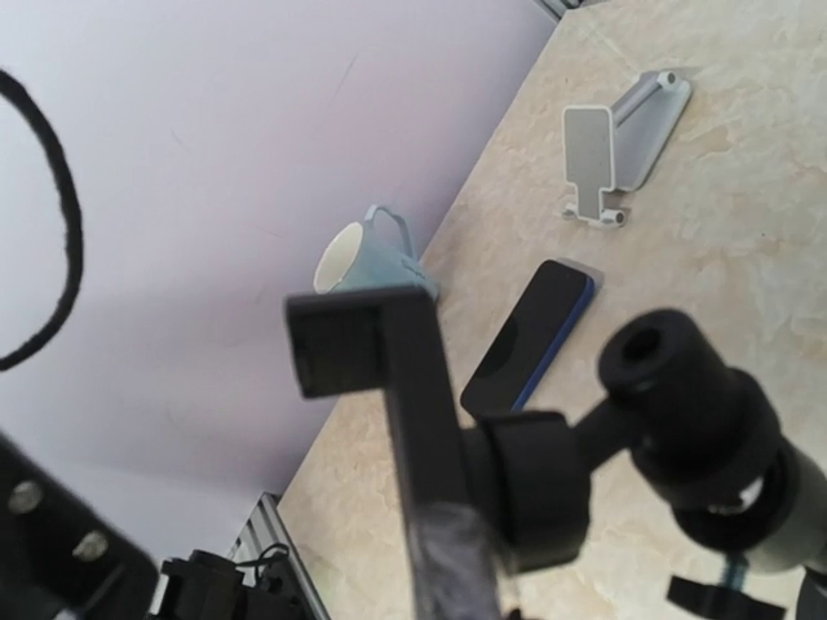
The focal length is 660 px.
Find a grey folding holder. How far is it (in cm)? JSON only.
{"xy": [613, 145], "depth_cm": 49.0}
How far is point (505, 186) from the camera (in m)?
0.684
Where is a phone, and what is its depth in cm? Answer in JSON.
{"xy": [558, 293], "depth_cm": 52.0}
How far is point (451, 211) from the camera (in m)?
0.759
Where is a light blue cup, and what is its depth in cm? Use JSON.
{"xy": [357, 261], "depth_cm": 61.4}
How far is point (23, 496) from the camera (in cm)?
12.3
